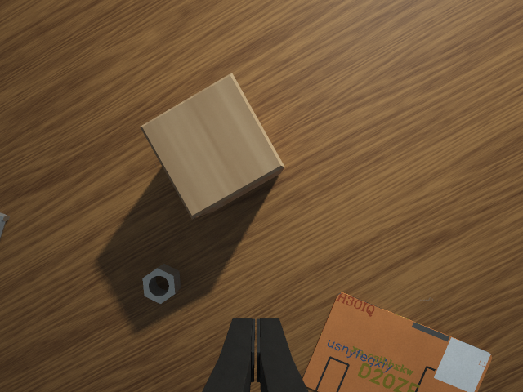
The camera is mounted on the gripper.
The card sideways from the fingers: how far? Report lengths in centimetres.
Right by 7.0 cm.
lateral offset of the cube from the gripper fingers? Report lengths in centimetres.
Left by 1.6 cm.
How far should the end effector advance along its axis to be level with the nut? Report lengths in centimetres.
Roughly 3.6 cm.
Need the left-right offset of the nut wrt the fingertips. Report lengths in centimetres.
Left by 5.4 cm.
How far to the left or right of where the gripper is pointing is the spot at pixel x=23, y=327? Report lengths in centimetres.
Left by 12.9 cm.
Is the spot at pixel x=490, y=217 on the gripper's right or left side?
Right.
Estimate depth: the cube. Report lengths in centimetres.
Roughly 9.6 cm.
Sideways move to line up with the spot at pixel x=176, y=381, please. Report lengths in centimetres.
Left by 4.3 cm.
